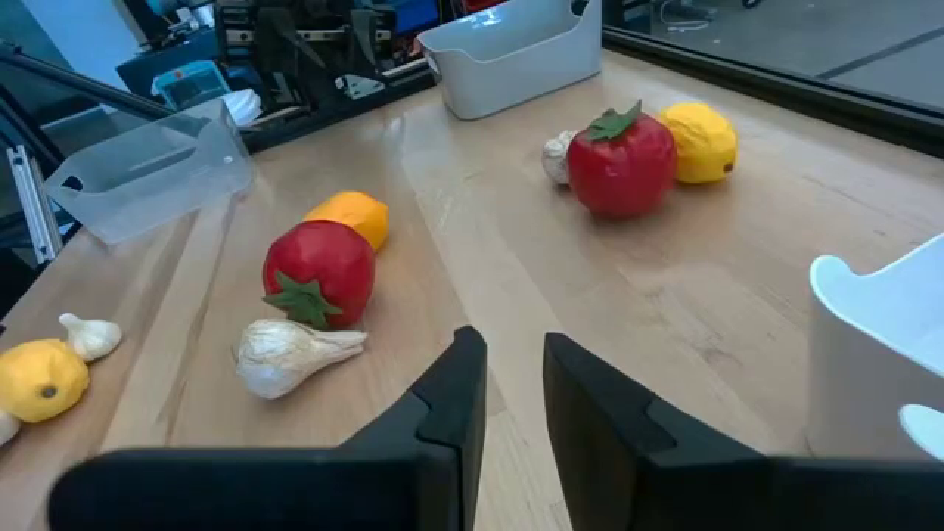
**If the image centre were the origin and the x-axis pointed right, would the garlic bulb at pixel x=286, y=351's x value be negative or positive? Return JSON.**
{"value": "negative"}

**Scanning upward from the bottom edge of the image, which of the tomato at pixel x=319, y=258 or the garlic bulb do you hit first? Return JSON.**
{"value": "the garlic bulb"}

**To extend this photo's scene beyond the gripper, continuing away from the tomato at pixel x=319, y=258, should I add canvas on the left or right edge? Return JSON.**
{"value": "right"}

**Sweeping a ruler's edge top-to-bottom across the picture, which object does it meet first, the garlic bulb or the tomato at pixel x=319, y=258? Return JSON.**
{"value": "the tomato"}

